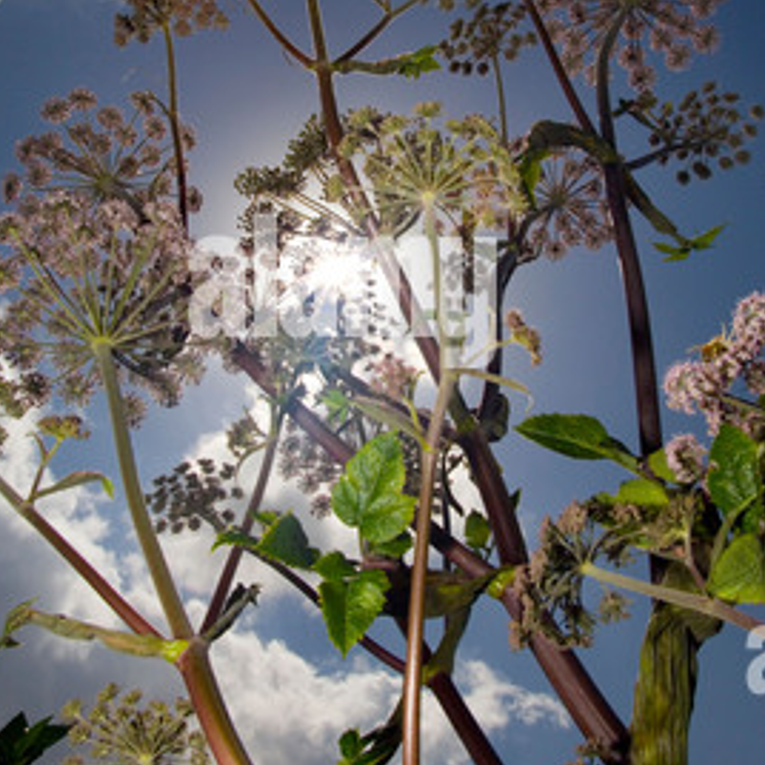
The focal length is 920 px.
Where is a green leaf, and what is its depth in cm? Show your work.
Pixel: (89, 635)
Opposite edges: (7, 620), (184, 649)
Size in the image = √((184 − 7)² + (649 − 620)²) = 179 px
Real size ≈ 12.3 cm
Depth = focal length × real size ÷ size in the image = 920 × 12.3 ÷ 179 = 63.2 cm
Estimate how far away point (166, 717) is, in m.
0.811
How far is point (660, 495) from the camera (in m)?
0.626
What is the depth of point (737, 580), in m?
0.569
